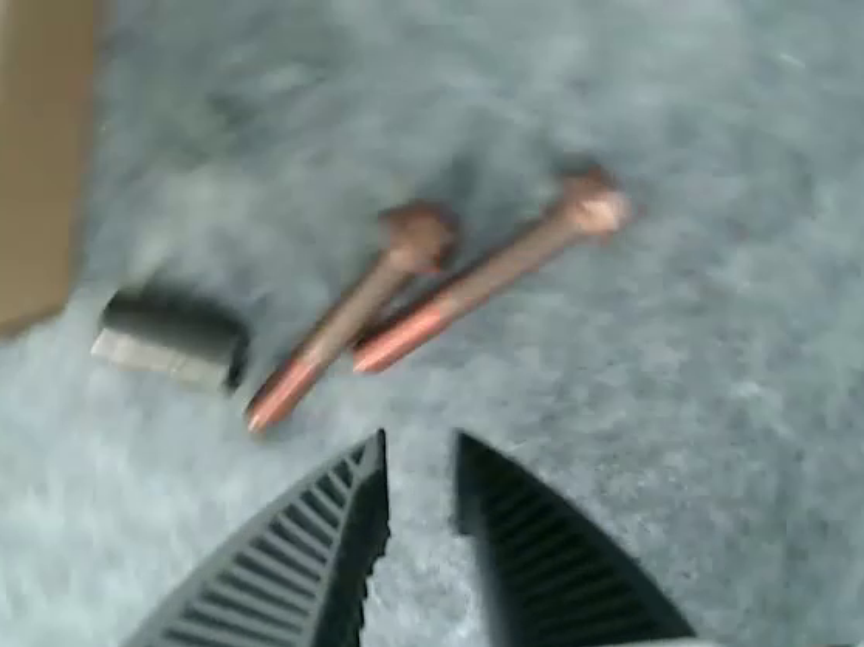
Side to side, the width of the loose sleeve at <172, 338> is about 21 millimetres.
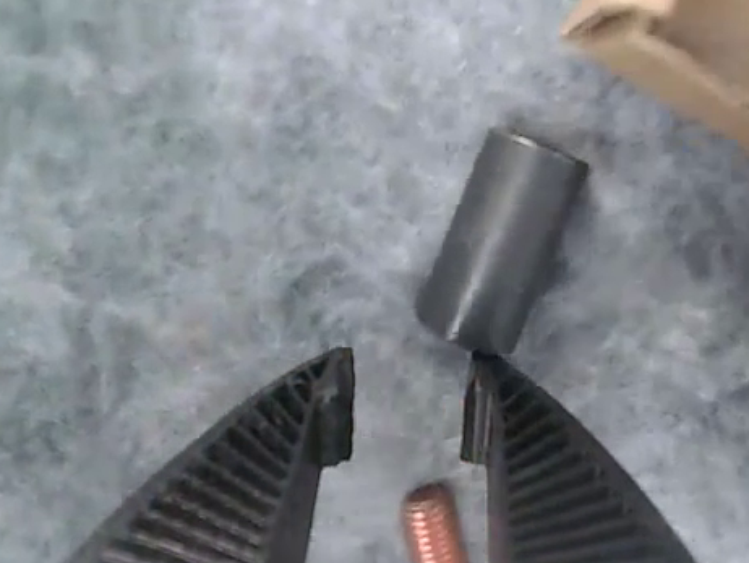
Side to side, the width of the sleeve at <503, 240> is about 20 millimetres.
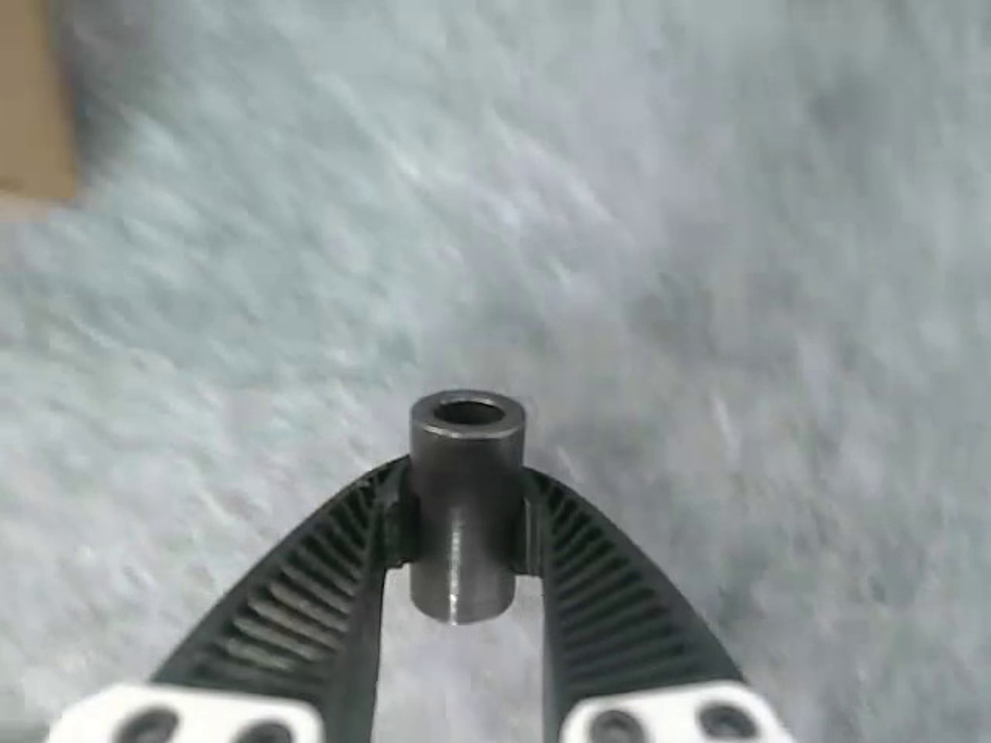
Side to side, the width of the black sleeve at <463, 519> is about 18 millimetres.
